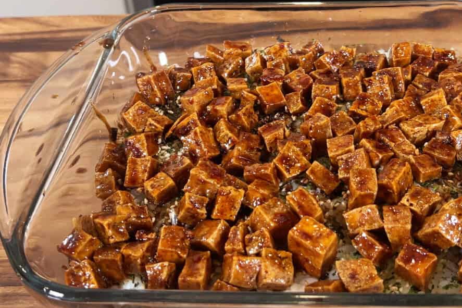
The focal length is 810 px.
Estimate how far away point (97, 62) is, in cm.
57.1
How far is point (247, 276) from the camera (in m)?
0.464
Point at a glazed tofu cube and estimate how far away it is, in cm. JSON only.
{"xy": [312, 246], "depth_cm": 46.7}
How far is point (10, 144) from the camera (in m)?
0.513
